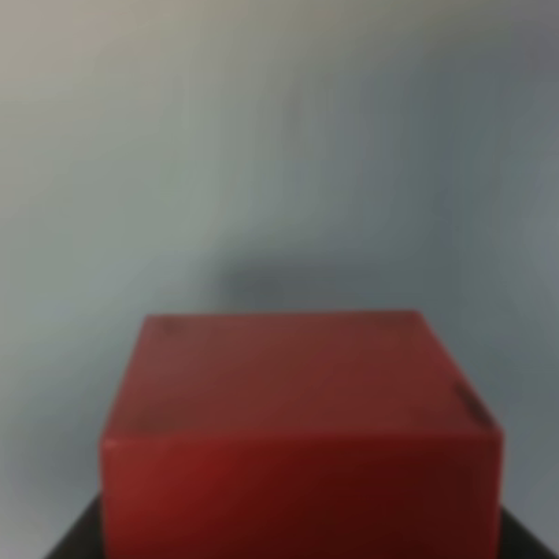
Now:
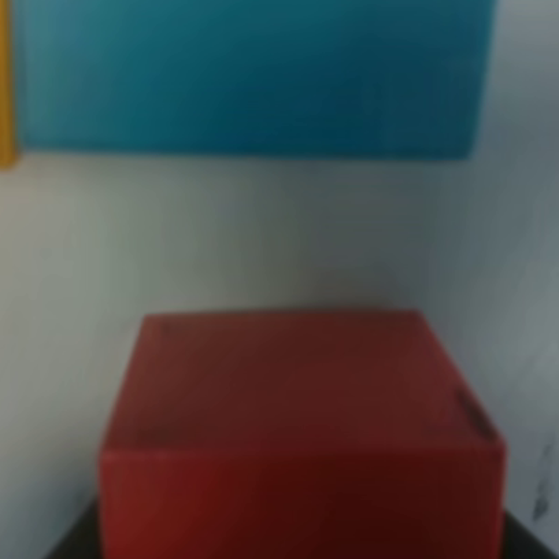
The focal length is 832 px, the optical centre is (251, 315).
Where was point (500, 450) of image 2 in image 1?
on the gripper
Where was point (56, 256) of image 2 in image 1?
out of view
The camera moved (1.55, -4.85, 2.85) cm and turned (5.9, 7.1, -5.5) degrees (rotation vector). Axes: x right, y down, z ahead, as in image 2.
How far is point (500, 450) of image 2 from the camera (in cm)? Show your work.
Same point in image 1: it moves with the camera, so can't triangulate
Estimated depth ≈ 9.3 cm
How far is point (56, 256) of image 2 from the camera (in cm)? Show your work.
Same point in image 1: out of view, so can't triangulate
Estimated depth ≈ 11.9 cm
